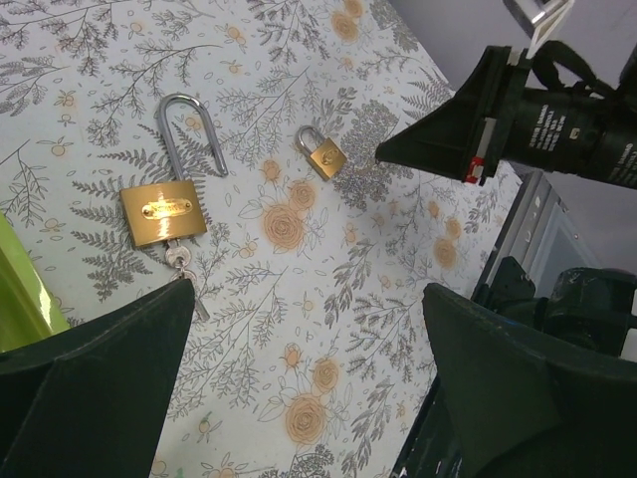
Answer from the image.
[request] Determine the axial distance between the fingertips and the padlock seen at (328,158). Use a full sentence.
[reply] Along where the gripper points, the separation between its tips and the padlock seen at (328,158) is 24 cm.
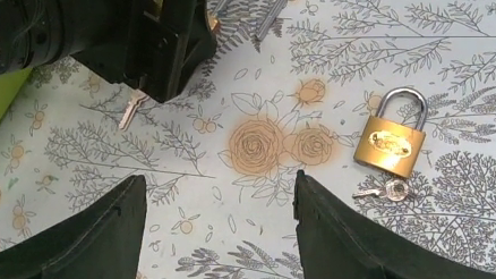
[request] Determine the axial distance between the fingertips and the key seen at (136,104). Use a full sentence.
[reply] Along where the gripper points, the separation between its tips and the key seen at (136,104) is 16 cm.
